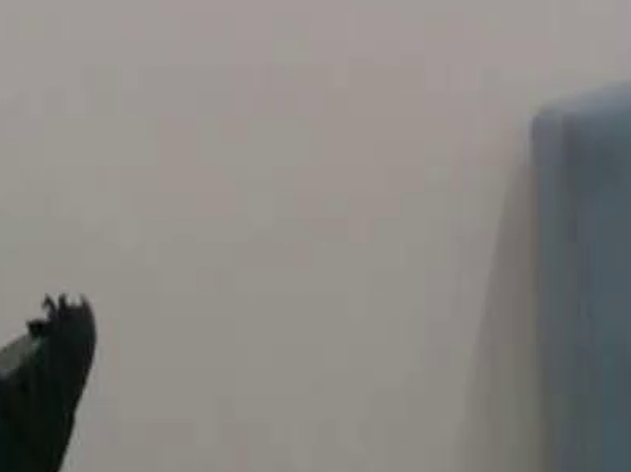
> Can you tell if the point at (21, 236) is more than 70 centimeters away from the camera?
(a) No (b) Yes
(b)
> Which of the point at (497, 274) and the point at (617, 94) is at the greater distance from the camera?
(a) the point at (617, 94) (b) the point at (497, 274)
(b)
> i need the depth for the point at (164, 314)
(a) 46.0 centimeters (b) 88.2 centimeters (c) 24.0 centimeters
(b)
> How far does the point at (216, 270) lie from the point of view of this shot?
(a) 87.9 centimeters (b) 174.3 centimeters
(a)
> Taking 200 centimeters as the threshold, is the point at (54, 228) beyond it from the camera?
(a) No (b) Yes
(a)
